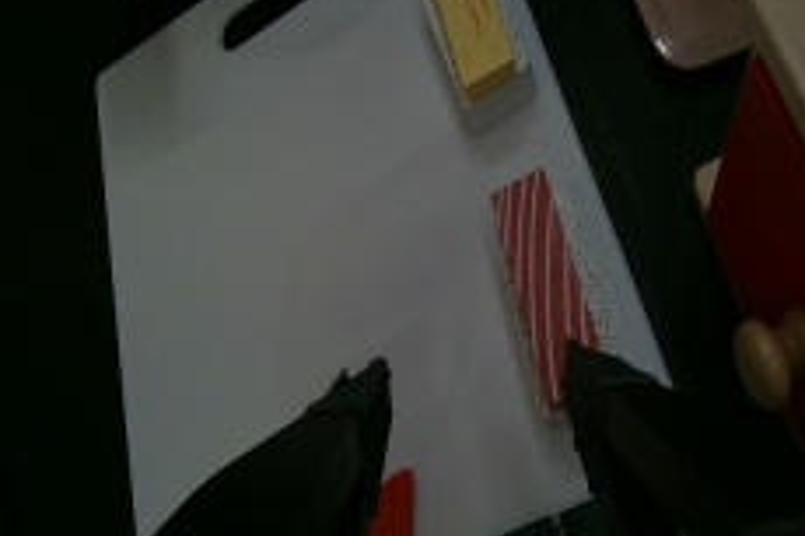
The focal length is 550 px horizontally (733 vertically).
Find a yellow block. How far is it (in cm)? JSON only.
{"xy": [467, 5], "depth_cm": 25.8}
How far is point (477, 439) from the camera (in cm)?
24.5
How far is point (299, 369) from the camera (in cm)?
27.9
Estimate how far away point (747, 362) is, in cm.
17.3
